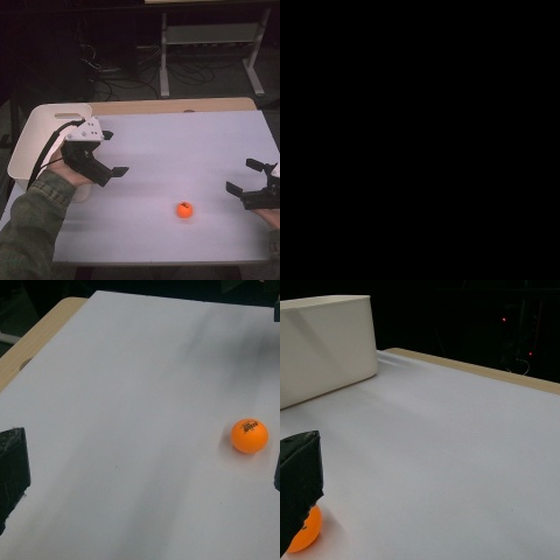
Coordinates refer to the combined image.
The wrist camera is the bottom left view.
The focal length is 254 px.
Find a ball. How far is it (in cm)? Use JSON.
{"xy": [250, 435], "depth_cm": 27.7}
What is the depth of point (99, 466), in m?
0.325
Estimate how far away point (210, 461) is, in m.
0.306
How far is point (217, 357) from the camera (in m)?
0.414
